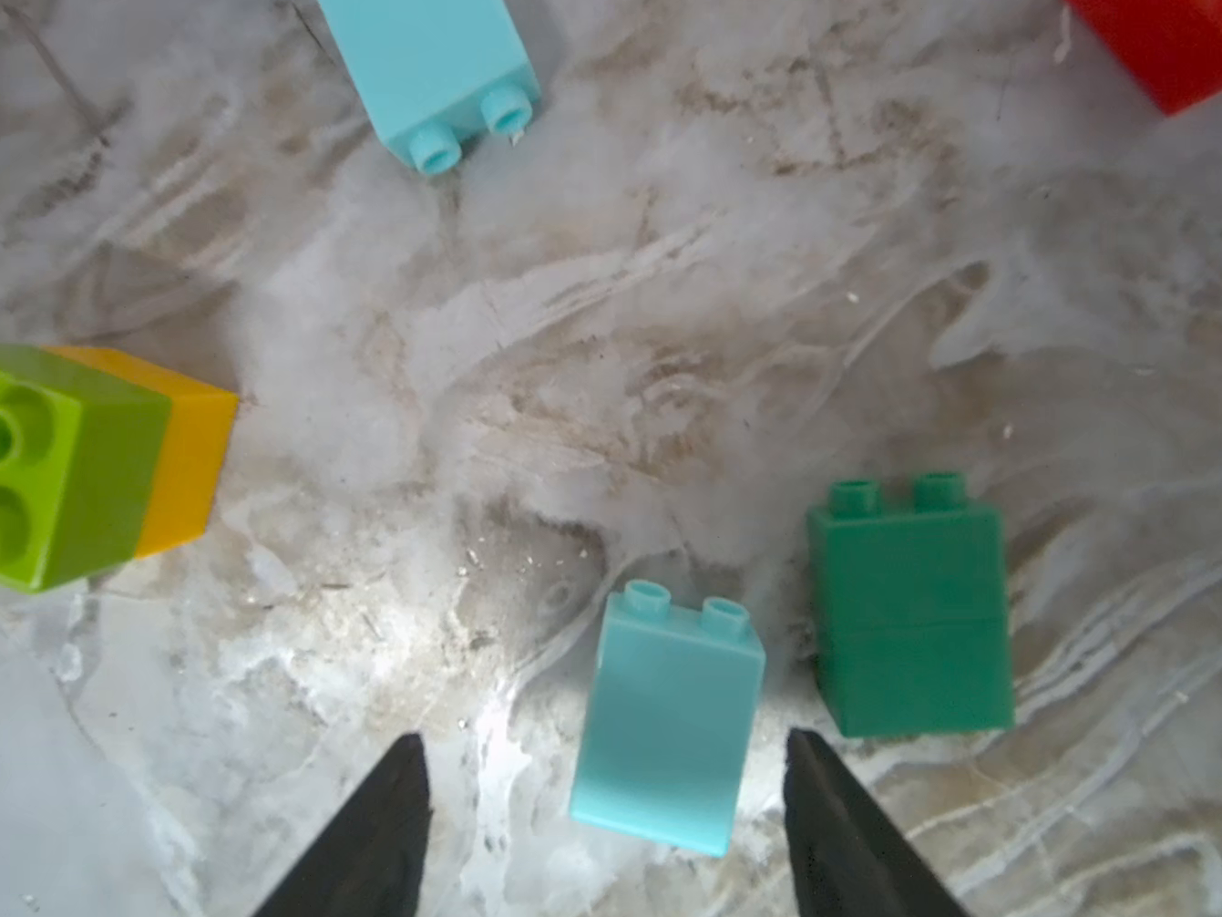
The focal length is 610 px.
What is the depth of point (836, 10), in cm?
12.3
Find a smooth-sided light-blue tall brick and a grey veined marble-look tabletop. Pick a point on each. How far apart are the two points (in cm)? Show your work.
Smooth-sided light-blue tall brick: at (662, 717), depth ≈ 11.6 cm
Grey veined marble-look tabletop: at (411, 327), depth ≈ 13.2 cm
Offset across the image ≈ 8.8 cm
Depth offset = 13.2 - 11.6 = 1.6 cm
Total distance = √(offset across the image² + depth offset²) = √(8.8² + 1.6²) = 8.9 cm
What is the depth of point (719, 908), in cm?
13.5
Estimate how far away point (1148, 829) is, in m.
0.13
